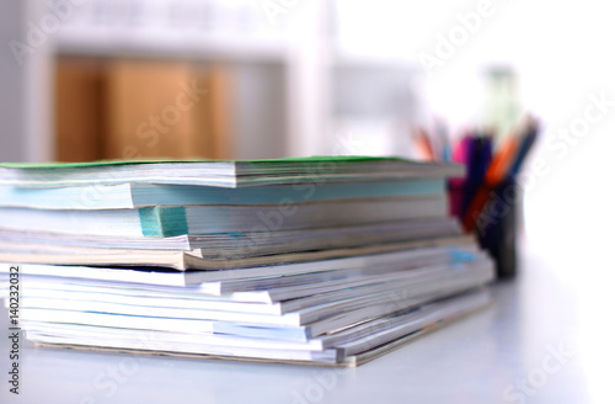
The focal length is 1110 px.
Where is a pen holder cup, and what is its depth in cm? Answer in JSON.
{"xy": [501, 227], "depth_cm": 111.3}
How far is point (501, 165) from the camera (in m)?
1.124
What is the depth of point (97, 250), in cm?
75.2
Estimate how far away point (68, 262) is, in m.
0.756
